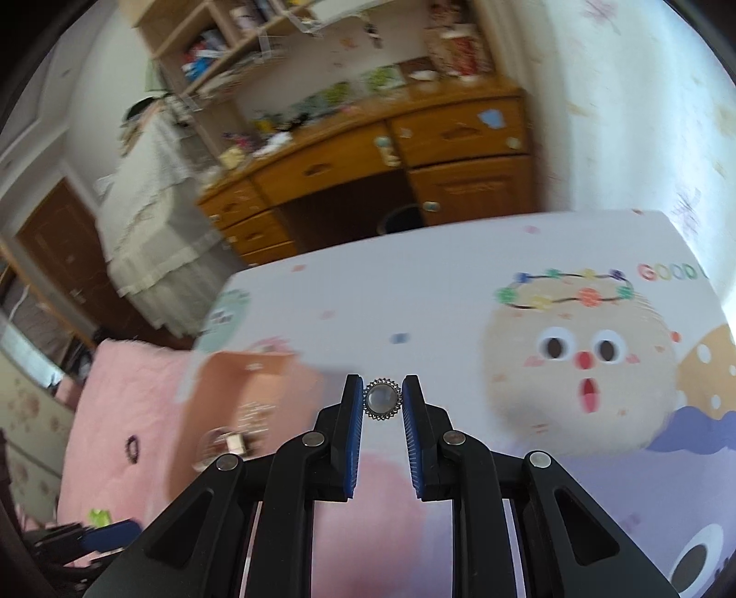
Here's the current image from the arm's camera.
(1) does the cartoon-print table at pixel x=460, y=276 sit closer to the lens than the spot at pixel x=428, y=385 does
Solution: no
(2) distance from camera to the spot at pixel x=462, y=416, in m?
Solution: ~0.173 m
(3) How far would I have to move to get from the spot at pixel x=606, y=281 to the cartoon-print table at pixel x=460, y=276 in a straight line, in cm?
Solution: ~13.5 cm
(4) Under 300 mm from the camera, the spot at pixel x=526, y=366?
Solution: yes
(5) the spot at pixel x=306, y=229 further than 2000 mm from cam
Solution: no
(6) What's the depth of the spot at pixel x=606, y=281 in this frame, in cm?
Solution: ~18.2 cm
